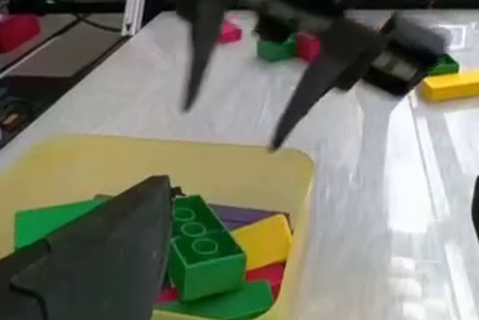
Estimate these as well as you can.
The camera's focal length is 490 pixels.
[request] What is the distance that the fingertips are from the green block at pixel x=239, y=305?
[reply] The fingertips are 6 in from the green block at pixel x=239, y=305.
